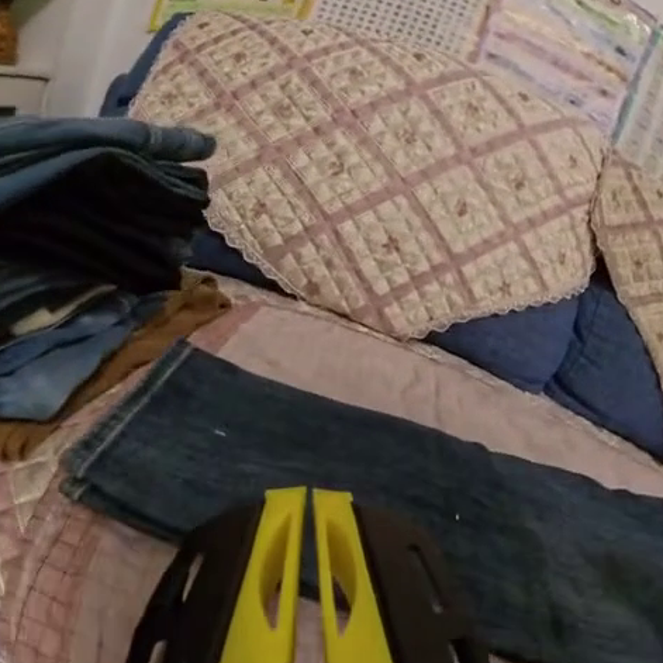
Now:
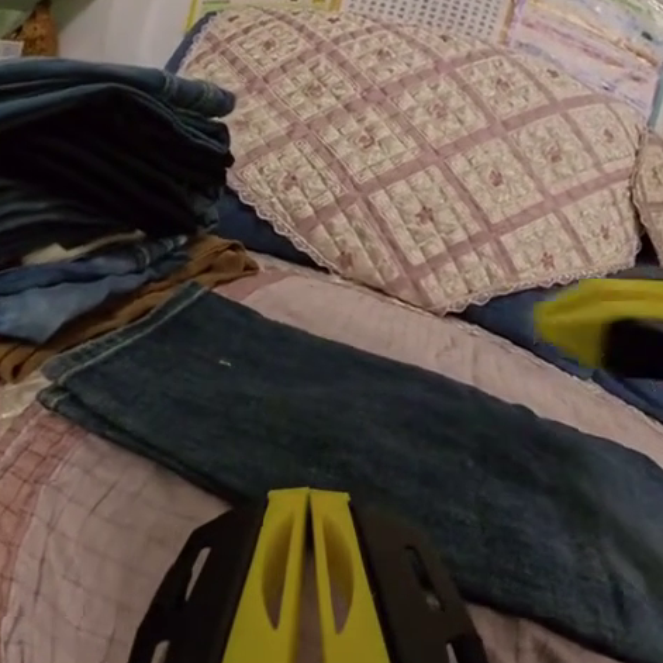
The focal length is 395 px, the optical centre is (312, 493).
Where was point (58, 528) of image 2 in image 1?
[108, 616]
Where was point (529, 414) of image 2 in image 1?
[486, 452]
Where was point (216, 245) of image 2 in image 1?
[189, 280]
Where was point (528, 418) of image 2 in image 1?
[484, 457]
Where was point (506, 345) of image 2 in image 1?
[464, 367]
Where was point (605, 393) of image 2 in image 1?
[556, 406]
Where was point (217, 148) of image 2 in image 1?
[196, 194]
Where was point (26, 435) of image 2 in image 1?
[52, 524]
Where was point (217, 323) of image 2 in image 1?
[206, 385]
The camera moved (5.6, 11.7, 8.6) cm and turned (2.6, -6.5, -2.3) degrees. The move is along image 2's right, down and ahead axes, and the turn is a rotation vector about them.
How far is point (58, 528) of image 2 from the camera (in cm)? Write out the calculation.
Same point in image 1: (108, 616)
Lens distortion: too large to triangulate
Depth ≈ 34.6 cm
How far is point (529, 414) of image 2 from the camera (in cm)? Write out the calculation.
Same point in image 1: (486, 452)
Lens distortion: too large to triangulate
Depth ≈ 67.0 cm
